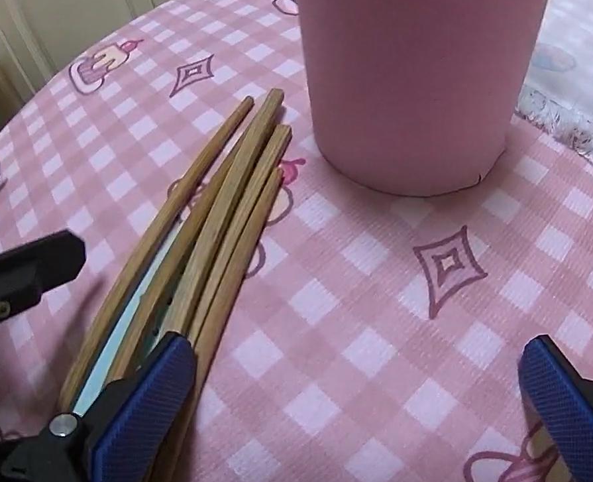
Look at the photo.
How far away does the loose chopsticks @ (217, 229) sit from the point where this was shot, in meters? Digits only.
0.142
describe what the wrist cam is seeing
A gripper with blue pads is over a pink and white checked cloth, with some thin wooden sticks on the left and the lower part of a pink container at the top.
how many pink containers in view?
just one
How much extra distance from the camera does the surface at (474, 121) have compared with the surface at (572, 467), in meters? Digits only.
0.046
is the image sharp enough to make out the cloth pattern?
Yes, the pattern is easy to make out, though the image is a little soft.
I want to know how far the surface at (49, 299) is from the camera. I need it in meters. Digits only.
0.144
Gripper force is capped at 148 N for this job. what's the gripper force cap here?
148 N
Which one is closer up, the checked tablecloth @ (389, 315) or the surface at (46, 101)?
checked tablecloth @ (389, 315)
